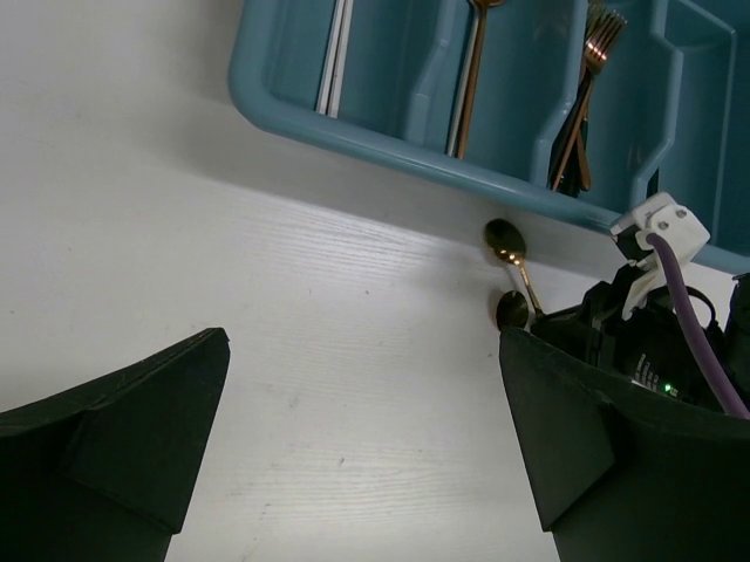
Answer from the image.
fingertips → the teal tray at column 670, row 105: 42.5 cm
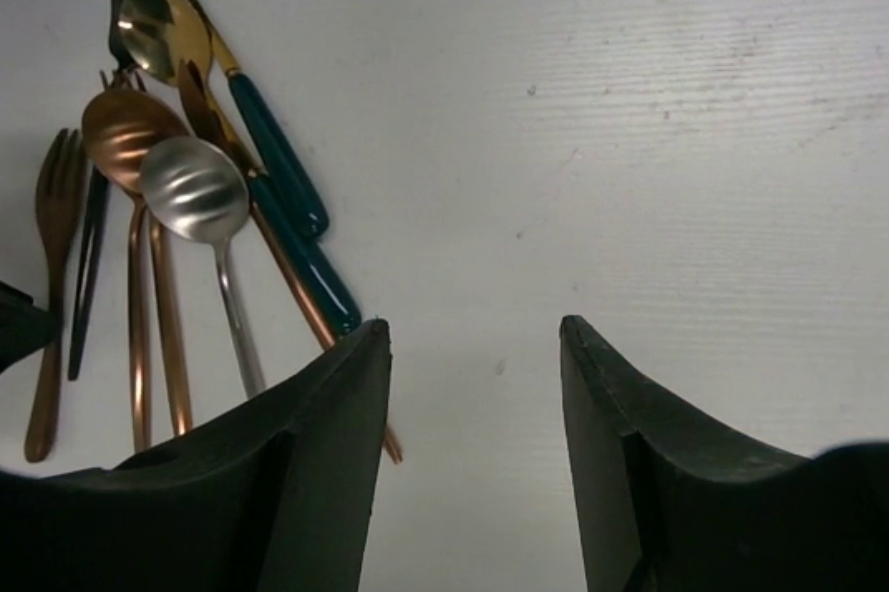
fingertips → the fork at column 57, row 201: 26.6 cm
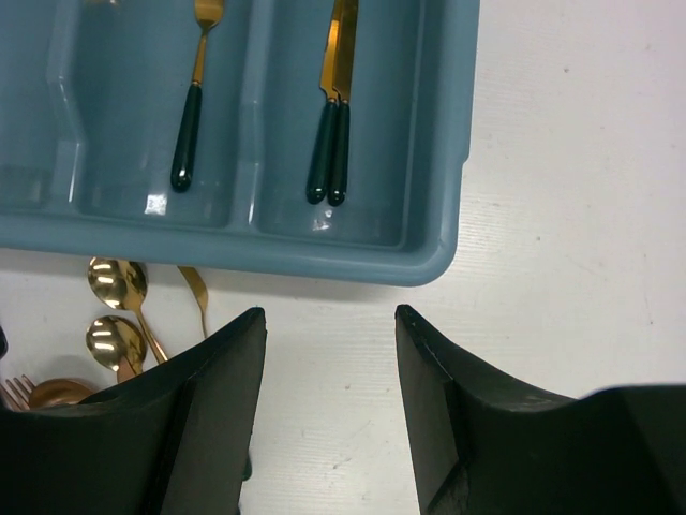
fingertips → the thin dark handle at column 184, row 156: 23.5 cm
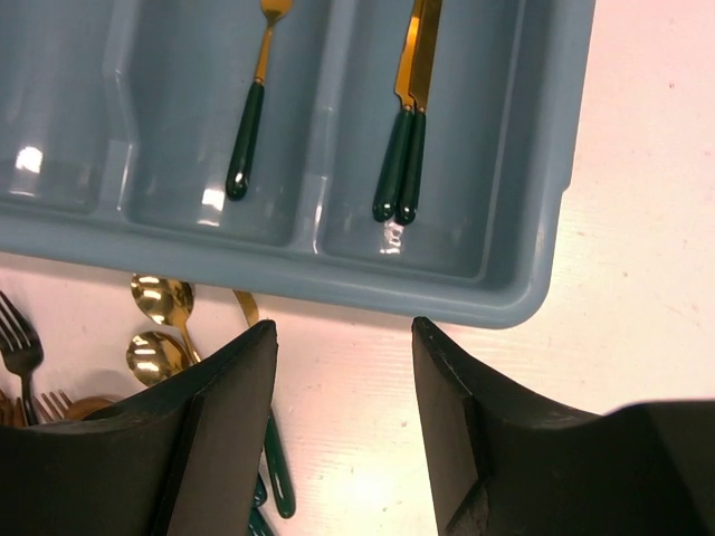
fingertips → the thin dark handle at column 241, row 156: 20.3 cm
